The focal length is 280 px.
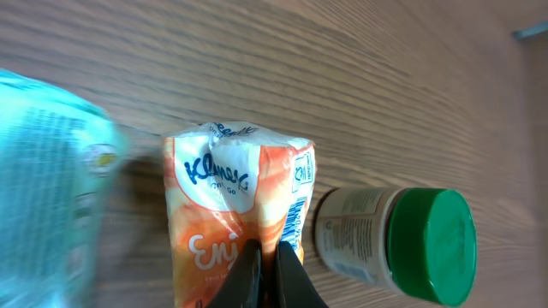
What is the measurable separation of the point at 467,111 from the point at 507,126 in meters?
0.186

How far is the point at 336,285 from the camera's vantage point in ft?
0.713

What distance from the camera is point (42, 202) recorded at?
9.4cm

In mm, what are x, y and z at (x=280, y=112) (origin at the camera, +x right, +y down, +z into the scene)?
(6, -29, 201)

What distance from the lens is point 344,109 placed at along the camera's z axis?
244 millimetres

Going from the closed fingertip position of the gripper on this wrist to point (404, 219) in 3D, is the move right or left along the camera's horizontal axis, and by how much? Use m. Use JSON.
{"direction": "right", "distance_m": 0.075}

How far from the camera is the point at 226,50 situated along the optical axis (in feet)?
0.593

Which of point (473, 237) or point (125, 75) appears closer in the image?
point (125, 75)

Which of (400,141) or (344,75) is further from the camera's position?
(400,141)

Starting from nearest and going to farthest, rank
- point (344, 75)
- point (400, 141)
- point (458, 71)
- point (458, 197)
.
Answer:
point (458, 197) → point (344, 75) → point (400, 141) → point (458, 71)

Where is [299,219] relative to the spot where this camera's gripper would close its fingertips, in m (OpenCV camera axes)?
(0.010, -0.011, 0.005)

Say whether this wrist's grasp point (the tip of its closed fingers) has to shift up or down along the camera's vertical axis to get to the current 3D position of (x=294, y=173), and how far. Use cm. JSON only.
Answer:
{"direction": "up", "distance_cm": 2.8}

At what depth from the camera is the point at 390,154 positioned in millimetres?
279

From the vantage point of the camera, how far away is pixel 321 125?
0.225 metres

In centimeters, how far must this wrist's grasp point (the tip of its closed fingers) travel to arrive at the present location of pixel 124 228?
8.4

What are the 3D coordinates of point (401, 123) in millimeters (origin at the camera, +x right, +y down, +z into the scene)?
(139, -31, 296)

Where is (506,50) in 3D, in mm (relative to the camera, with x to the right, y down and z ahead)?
(481, -209, 563)

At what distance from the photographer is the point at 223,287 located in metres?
0.062

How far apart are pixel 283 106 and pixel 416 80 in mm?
209

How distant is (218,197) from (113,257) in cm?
7.9

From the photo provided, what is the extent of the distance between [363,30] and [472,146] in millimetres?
268

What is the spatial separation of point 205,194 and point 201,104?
0.088 metres

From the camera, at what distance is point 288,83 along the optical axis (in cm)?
20.9

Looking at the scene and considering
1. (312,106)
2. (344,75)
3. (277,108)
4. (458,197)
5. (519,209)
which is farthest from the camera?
(519,209)

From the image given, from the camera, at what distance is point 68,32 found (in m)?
0.131

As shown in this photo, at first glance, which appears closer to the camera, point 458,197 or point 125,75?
point 125,75

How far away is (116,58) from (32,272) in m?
0.102
